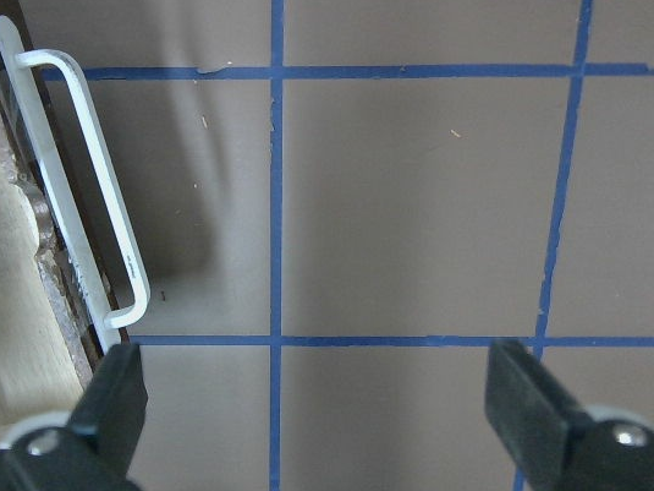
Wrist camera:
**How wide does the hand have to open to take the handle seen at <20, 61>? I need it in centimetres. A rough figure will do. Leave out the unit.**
4

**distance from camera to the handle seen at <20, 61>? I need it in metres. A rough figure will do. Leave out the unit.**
0.31

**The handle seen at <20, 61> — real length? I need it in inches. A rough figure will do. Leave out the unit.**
6

